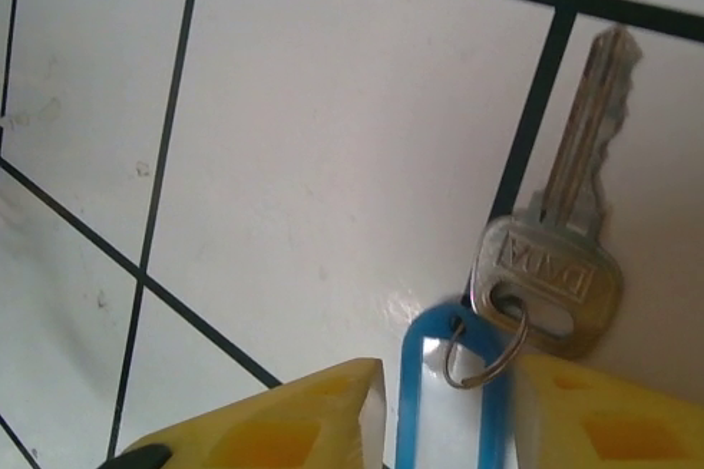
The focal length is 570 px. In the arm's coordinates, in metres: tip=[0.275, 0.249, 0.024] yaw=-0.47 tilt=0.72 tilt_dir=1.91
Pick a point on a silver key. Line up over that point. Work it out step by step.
Silver key: at (559, 258)
Spot straight below the gripper: (479, 367)
Gap right in the picture ≈ 0.016 m
Gap up in the picture ≈ 0.020 m
Picture right, in the arm's axes = (cos(yaw), sin(yaw)) = (cos(-0.47), sin(-0.47)) = (0.892, -0.453)
Picture up, in the arm's axes = (-sin(yaw), cos(yaw)) = (0.453, 0.892)
Move = gap right × picture right + gap up × picture up = 0.016 × (0.892, -0.453) + 0.020 × (0.453, 0.892) = (0.023, 0.011) m
New position = tip + move = (0.275, 0.249) + (0.023, 0.011) = (0.298, 0.260) m
Length of the move = √(0.023² + 0.011²) = 0.025 m
Lined up before the move (within 0.02 m)? 0.025 ≥ 0.02, so no
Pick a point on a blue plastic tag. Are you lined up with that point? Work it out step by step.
Blue plastic tag: at (455, 445)
Spot straight below the gripper: (479, 367)
Gap right in the picture ≈ -0.007 m
Gap up in the picture ≈ -0.017 m
Picture right, in the arm's axes = (cos(yaw), sin(yaw)) = (cos(-0.47), sin(-0.47)) = (0.892, -0.453)
Picture up, in the arm's axes = (-sin(yaw), cos(yaw)) = (0.453, 0.892)
Move = gap right × picture right + gap up × picture up = -0.007 × (0.892, -0.453) + (-0.017) × (0.453, 0.892) = (-0.014, -0.012) m
New position = tip + move = (0.275, 0.249) + (-0.014, -0.012) = (0.261, 0.237) m
Length of the move = √((-0.014)² + (-0.012)²) = 0.018 m
Lined up (within 0.02 m)? 0.018 < 0.02, so yes
